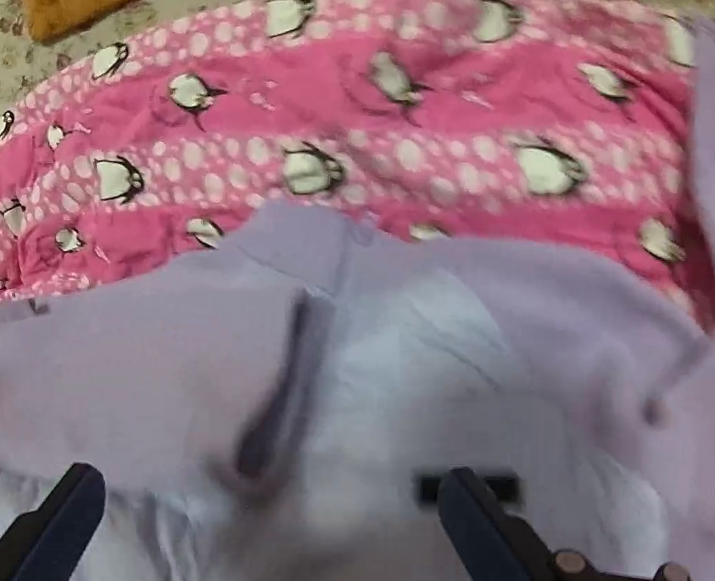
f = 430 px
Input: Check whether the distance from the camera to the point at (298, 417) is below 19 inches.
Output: yes
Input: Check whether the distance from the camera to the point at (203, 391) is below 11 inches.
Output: yes
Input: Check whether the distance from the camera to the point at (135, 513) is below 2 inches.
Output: no
